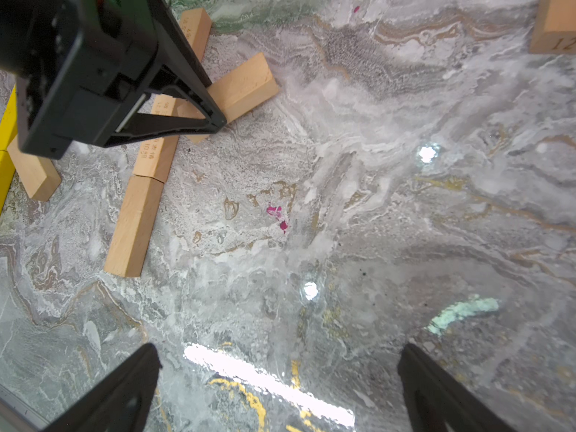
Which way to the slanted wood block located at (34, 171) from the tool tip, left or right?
left
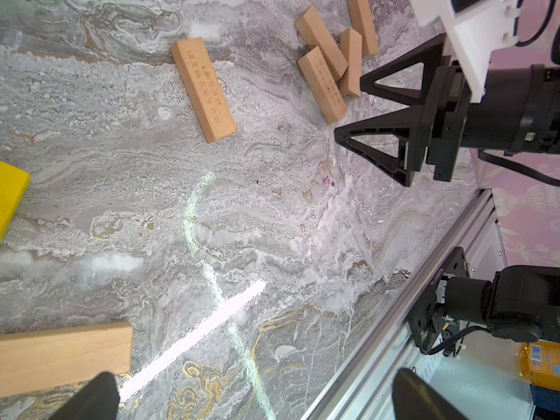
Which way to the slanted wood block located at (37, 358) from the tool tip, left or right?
left
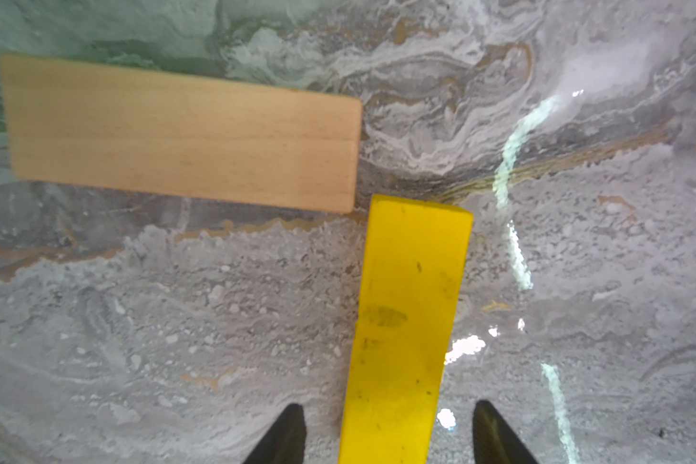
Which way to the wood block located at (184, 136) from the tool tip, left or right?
left
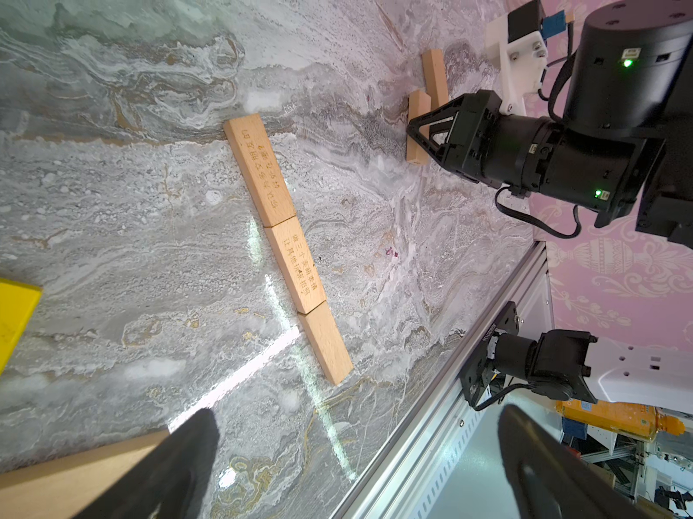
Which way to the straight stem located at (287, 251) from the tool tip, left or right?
left
